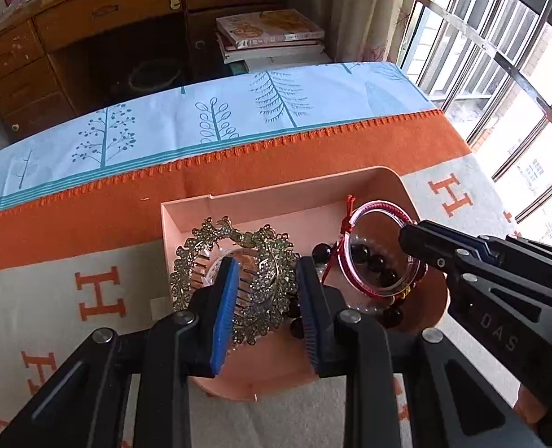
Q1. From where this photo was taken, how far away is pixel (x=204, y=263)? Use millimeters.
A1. 148 mm.

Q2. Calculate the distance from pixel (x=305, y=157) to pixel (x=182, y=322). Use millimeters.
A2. 213 mm.

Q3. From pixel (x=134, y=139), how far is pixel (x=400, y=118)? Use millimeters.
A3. 312 mm.

